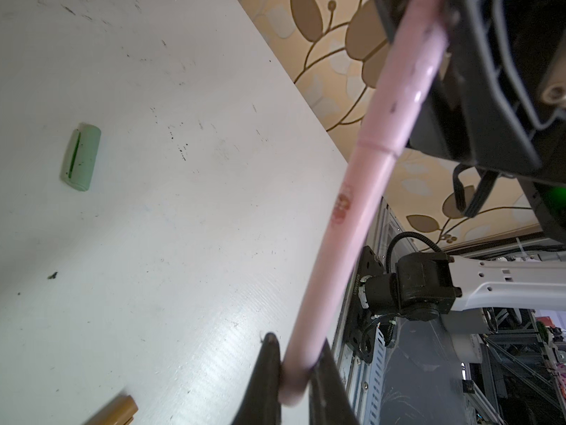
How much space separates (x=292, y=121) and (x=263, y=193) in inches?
7.28

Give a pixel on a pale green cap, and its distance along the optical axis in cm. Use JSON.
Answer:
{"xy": [80, 158], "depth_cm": 21.2}

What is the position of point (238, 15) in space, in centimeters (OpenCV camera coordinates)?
(-8.3, -35.2, 45.4)

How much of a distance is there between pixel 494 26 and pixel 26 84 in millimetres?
315

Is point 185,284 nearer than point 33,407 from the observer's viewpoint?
No

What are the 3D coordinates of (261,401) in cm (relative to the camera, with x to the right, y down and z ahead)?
(-0.6, 4.7, 6.3)

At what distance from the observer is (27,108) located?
0.205 m

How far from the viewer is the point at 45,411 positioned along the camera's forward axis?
6.34 inches

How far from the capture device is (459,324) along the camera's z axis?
605mm

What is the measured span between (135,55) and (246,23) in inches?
10.52

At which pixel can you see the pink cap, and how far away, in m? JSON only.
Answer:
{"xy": [409, 80], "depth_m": 0.057}

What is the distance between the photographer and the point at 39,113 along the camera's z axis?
0.209 m

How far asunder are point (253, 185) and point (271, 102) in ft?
0.599

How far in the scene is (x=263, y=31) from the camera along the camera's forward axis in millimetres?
540

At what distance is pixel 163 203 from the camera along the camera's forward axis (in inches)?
9.91

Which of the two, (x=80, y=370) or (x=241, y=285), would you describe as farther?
(x=241, y=285)

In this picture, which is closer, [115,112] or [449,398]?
[115,112]

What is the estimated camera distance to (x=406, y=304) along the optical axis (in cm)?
34.9

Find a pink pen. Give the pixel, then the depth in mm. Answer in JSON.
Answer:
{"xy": [353, 227], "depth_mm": 63}

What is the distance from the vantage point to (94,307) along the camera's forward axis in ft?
0.631
